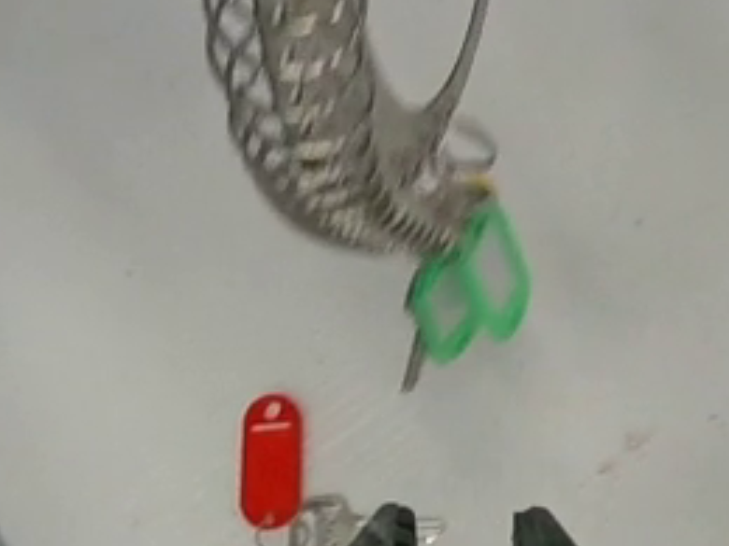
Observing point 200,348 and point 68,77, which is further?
point 68,77

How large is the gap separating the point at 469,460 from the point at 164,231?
0.150 m

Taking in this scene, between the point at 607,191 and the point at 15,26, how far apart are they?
258 mm

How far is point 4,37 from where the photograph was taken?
1.583 feet

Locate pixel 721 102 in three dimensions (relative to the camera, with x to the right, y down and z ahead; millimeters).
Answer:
(133, -63, 404)

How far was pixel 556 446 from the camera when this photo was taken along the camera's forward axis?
1.197 feet

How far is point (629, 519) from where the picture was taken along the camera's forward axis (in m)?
0.350

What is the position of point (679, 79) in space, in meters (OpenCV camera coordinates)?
(0.119, -0.072, 0.411)

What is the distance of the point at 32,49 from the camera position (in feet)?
1.565

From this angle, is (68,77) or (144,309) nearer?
(144,309)

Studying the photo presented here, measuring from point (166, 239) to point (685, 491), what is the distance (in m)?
0.214

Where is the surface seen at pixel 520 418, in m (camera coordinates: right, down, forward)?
(0.054, 0.051, 0.372)

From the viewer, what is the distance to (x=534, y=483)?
362 mm

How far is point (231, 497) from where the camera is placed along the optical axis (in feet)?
1.251

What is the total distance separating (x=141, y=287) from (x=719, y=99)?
0.227 meters

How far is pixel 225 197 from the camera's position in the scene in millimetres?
430

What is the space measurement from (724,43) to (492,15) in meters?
0.091

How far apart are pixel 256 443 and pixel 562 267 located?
12.5cm

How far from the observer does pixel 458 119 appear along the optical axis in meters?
0.424

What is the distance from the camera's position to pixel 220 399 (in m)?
0.397
